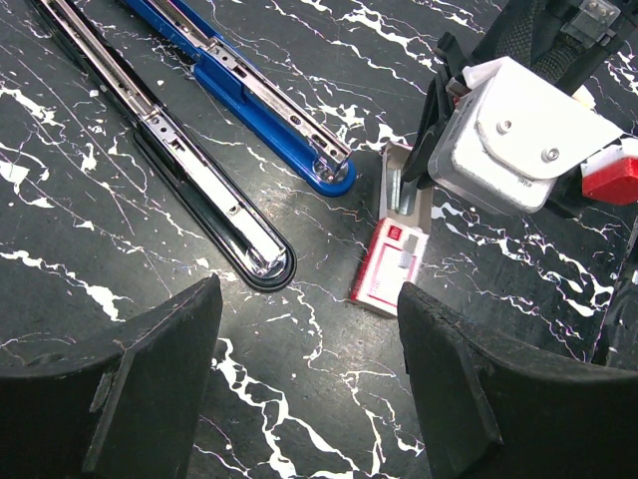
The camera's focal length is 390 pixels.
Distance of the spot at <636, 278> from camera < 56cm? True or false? True
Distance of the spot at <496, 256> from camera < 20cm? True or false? False
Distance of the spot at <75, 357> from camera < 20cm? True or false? True
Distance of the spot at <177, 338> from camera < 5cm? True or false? False
